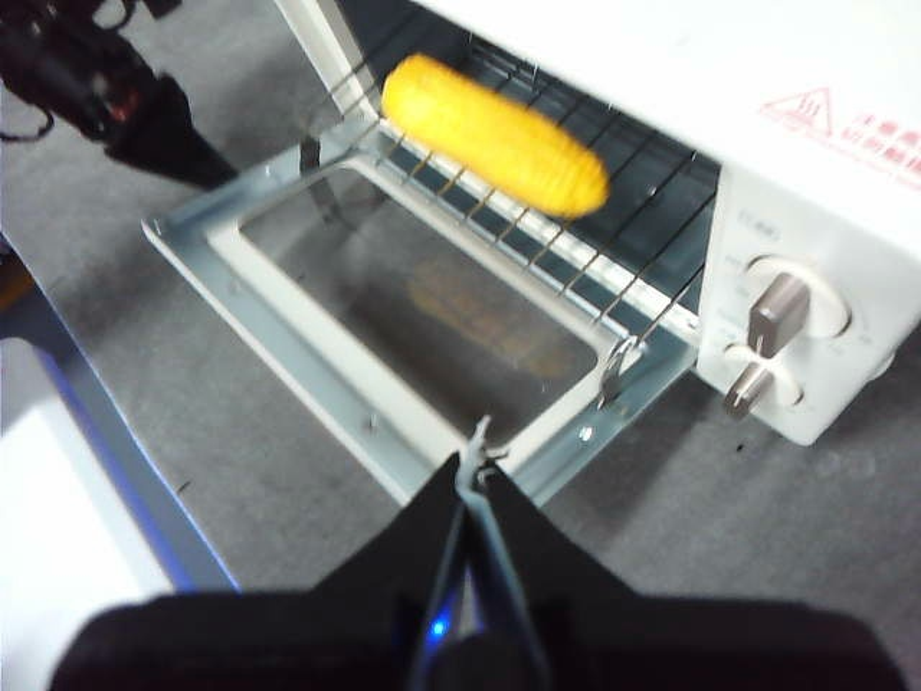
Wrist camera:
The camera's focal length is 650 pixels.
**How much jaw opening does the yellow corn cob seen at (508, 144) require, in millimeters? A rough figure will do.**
41 mm

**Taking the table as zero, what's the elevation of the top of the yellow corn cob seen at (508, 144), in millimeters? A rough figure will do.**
120 mm

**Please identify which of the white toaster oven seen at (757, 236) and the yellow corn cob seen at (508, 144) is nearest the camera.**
The white toaster oven

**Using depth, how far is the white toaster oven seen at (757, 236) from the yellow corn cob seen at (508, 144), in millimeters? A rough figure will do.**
147 mm

